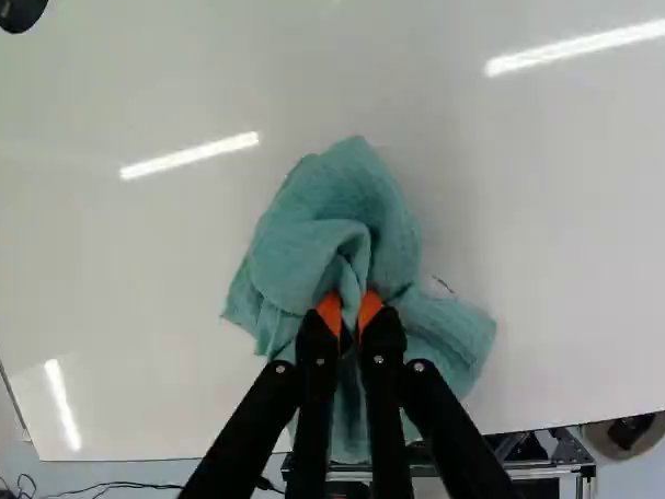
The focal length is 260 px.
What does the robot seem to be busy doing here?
Gripping a crumpled cloth
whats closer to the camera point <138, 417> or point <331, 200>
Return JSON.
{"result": "point <331, 200>"}
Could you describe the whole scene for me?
A black gripper with orange fingertips is pinching a crumpled teal cloth on a glossy white table. Bright streaks of light reflect off the tabletop. Beyond the table's edge at the bottom are some dark cables and part of a metal frame.
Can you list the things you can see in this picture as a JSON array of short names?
["teal cloth", "black gripper with orange fingertips", "white tabletop", "black cables", "metal frame", "dark object in the top left corner"]
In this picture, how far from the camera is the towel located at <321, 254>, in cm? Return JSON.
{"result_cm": 14.4}
